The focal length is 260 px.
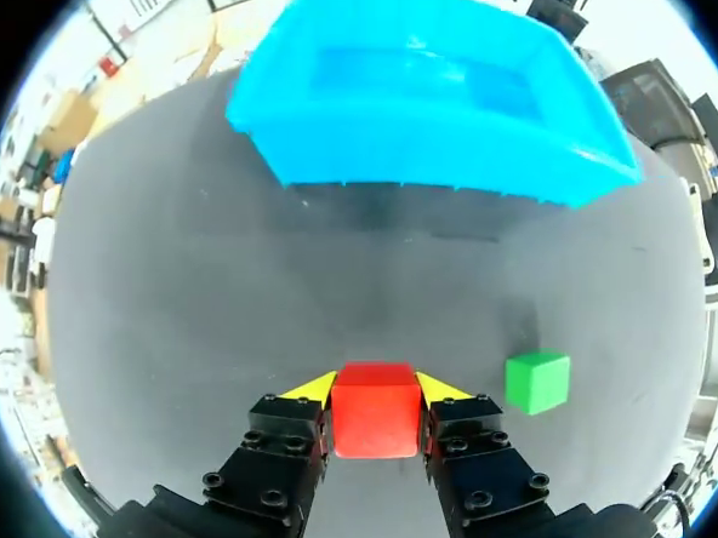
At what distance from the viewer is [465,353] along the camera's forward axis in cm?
13.3

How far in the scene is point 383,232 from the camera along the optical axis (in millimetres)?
144

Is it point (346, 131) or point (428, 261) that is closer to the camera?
point (346, 131)

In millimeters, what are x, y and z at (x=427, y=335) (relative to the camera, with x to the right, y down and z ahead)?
(38, 37, 135)

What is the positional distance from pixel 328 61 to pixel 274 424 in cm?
24.5

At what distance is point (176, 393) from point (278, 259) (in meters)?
0.12

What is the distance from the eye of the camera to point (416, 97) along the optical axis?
0.16m

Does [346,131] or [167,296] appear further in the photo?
[167,296]

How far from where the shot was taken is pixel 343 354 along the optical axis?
135 mm

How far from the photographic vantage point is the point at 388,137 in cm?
10.1

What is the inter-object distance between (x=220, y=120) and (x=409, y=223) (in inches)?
6.86

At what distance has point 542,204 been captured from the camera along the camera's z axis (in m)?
0.15

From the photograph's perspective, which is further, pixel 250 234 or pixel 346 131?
pixel 250 234

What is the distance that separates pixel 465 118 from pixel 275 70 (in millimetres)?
101

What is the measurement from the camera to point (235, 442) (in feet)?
0.41

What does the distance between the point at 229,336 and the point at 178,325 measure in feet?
0.14

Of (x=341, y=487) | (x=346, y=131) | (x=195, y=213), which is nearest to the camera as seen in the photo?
(x=346, y=131)

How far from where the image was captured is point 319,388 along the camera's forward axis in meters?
0.10

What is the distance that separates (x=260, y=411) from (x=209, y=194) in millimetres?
144

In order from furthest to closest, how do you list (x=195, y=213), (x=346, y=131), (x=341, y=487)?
(x=195, y=213)
(x=341, y=487)
(x=346, y=131)

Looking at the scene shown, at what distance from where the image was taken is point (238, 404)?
130 millimetres

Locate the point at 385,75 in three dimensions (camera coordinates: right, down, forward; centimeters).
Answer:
(1.8, -15.5, 16.1)

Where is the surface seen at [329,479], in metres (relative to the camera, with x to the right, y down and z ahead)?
(-0.022, 0.134, 0.122)
